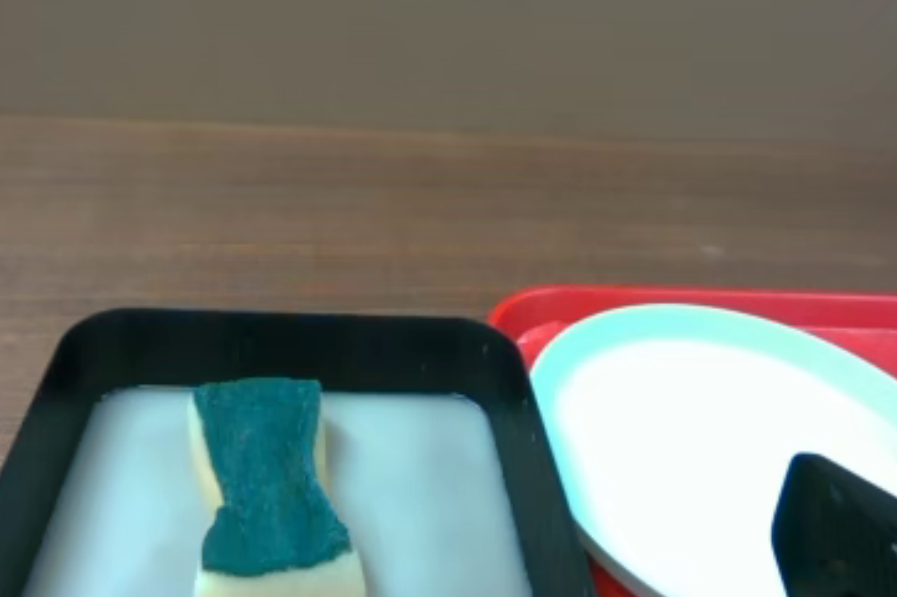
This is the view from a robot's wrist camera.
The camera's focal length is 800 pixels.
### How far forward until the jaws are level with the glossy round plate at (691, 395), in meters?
The remaining forward travel before the fingers are even with the glossy round plate at (691, 395) is 0.226m.

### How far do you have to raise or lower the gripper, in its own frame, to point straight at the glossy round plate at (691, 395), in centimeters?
For the arm to point straight at the glossy round plate at (691, 395), its up/down shift in gripper coordinates is 16.6cm down.

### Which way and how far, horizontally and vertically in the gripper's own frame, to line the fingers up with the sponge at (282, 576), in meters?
The in-plane displacement from the gripper axis to the sponge at (282, 576) amounts to 0.029m to the left and 0.138m down.

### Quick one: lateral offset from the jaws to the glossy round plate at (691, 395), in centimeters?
The TCP must translate sideways to align with the glossy round plate at (691, 395), by 14.6cm to the right.

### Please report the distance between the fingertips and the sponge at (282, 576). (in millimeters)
Right now, the sponge at (282, 576) is 174mm from the gripper tips.

